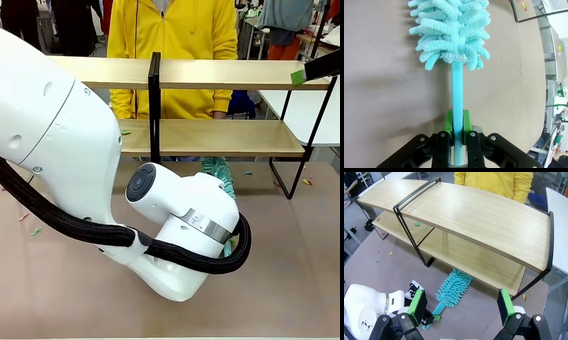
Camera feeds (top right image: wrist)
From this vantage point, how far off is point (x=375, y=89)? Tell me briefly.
Approximately 106 mm.
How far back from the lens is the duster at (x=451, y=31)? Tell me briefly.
Estimated at 100 mm.
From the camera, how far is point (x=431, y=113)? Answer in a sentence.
I'd say 143 mm.
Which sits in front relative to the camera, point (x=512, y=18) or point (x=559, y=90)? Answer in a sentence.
Point (x=512, y=18) is closest.
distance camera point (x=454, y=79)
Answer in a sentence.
That's 113 mm.
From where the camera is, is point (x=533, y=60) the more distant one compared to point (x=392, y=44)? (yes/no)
yes
